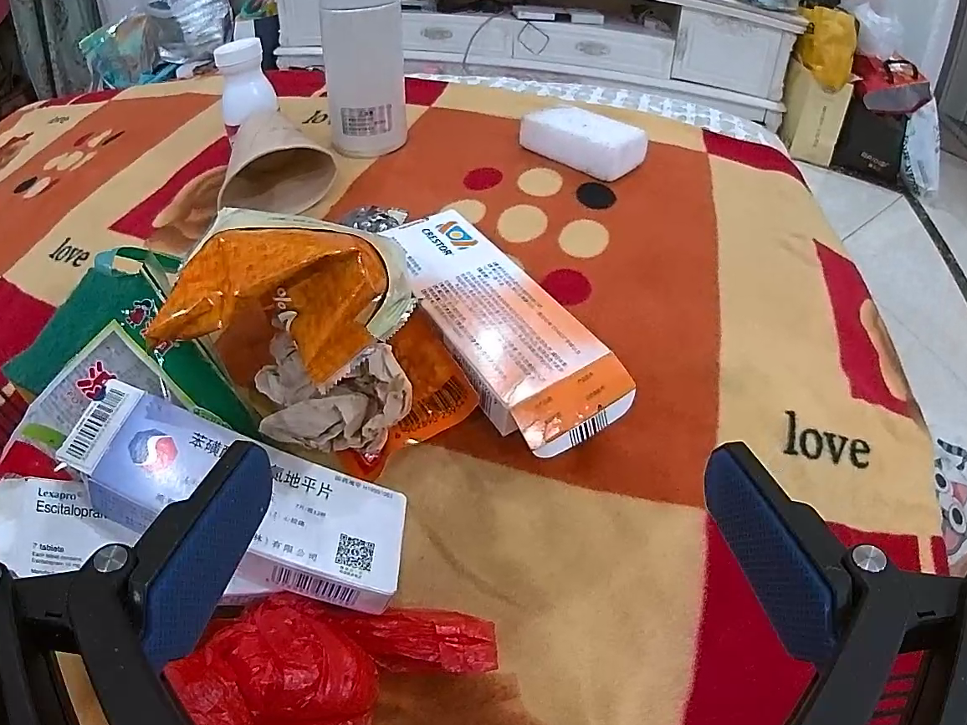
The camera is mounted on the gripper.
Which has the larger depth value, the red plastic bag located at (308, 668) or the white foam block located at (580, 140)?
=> the white foam block
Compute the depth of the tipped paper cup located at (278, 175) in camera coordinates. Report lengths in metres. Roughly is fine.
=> 0.36 metres
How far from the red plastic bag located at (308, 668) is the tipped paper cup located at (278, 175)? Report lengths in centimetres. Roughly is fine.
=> 34 centimetres
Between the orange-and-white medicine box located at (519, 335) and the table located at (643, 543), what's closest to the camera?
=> the table
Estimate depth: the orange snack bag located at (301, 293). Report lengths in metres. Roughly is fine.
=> 0.17 metres
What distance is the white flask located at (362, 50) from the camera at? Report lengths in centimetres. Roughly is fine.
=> 35 centimetres
